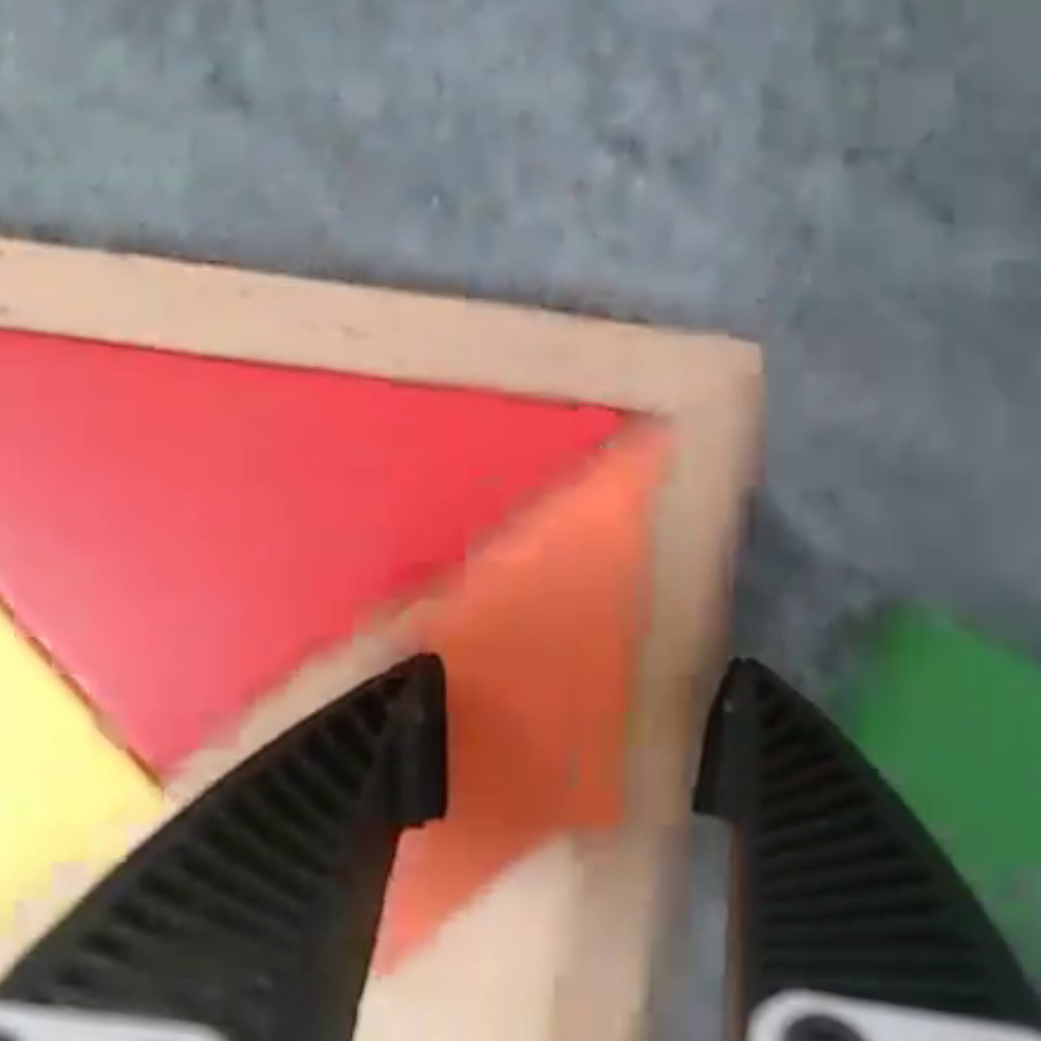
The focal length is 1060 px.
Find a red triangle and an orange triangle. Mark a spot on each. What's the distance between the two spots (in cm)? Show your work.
Red triangle: at (186, 522), depth ≈ 12.3 cm
Orange triangle: at (536, 619), depth ≈ 12.7 cm
Offset in the image plane ≈ 4.2 cm
Depth offset = 12.7 − 12.3 = 0.4 cm
Straight-line distance = √(offset in the image plane² + depth offset²) = √(4.2² + 0.4²) = 4.2 cm
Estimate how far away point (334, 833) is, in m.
0.096
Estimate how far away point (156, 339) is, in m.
0.121
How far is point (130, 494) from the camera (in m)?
0.122
